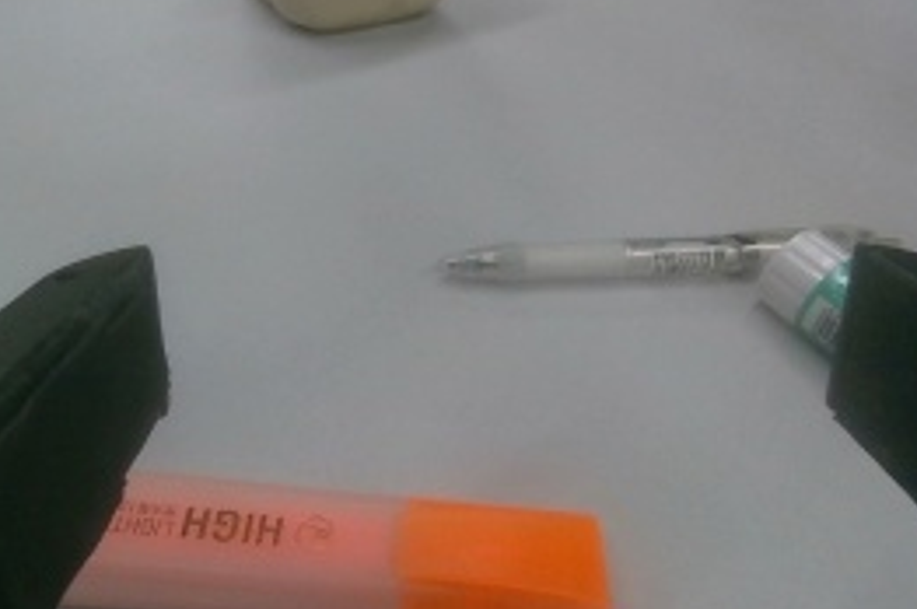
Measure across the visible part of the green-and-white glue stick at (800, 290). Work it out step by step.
Physical size ≈ 2.8 cm
Edge pixels: (792, 328), (814, 233)
Apparent size = √((814 - 792)² + (328 - 233)²) = 98 px
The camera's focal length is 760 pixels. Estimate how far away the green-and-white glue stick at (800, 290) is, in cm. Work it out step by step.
Depth = focal length × physical size / apparent size = 760 × 2.8 / 98 = 21.7 cm
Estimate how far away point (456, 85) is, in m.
0.31
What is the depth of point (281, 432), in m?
0.18
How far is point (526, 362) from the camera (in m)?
0.20
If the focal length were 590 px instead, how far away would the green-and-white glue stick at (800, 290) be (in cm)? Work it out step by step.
Depth = focal length × physical size / apparent size = 590 × 2.8 / 98 = 16.9 cm
